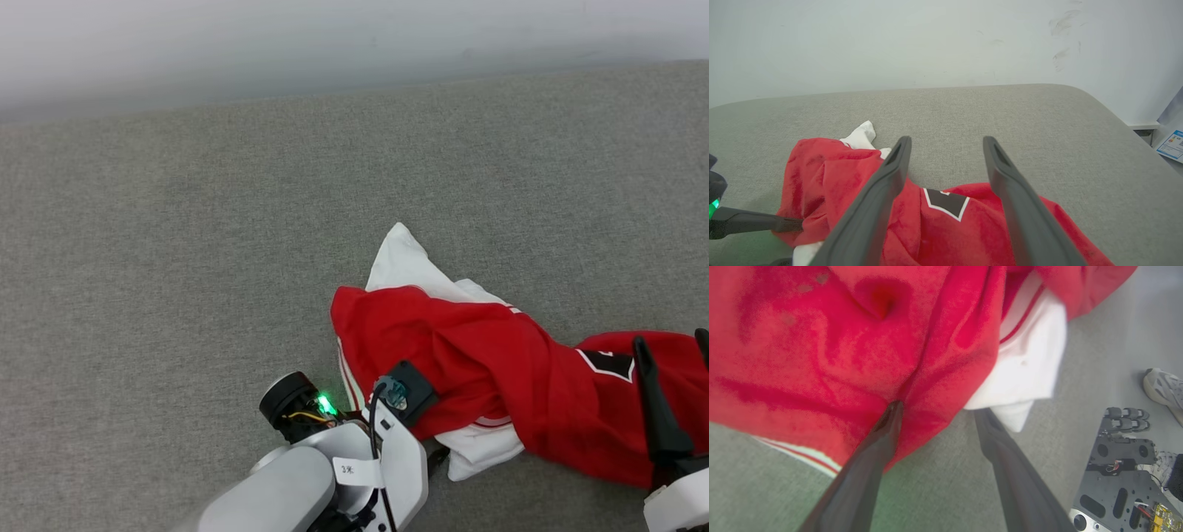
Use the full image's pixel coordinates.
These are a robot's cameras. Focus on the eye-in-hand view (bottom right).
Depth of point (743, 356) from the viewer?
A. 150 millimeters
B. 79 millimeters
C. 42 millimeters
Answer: B.
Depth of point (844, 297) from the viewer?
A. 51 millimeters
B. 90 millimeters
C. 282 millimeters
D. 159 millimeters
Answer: B.
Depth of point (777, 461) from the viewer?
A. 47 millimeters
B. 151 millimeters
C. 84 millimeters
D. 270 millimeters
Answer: C.
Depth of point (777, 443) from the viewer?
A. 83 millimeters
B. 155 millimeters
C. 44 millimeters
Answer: A.
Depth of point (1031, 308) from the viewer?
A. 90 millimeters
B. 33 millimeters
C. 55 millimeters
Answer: A.
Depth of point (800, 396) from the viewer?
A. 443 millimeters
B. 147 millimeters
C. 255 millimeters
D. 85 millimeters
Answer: D.
